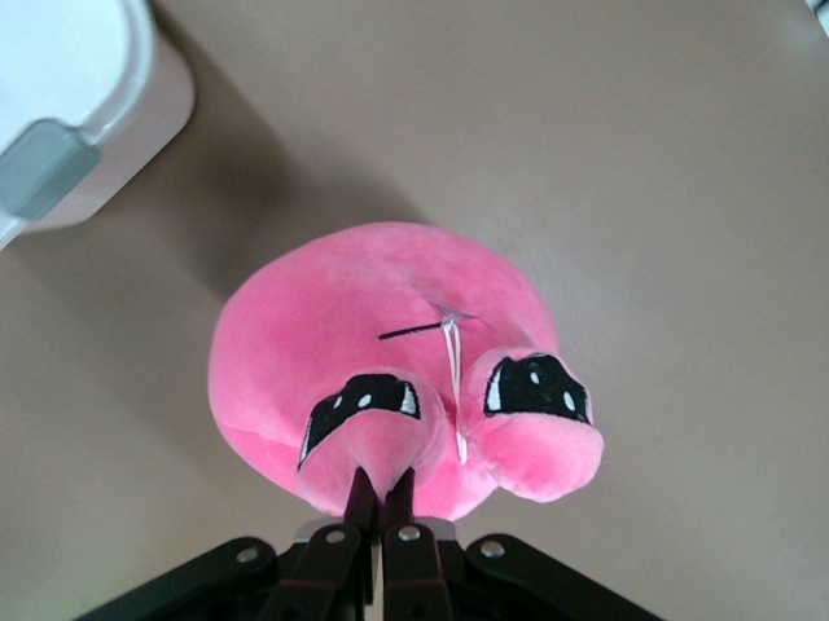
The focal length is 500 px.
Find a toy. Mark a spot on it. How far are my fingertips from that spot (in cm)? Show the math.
Where the fingertips would meet: at (384, 494), depth: about 16.4 cm
Toy: at (390, 348), depth: about 23.4 cm
Ahead = object depth - fingertip depth = 23.4 - 16.4 = 7.0 cm
Right of the fingertips: about -0.2 cm
Down from the fingertips: about -4.3 cm
Total distance = sqrt(ahead^2 + right^2 + down^2) = sqrt(7.0^2 + (-0.2)^2 + (-4.3)^2) = 8.2 cm
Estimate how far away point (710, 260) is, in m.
0.465
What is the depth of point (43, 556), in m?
0.527
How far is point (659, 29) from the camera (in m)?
0.422
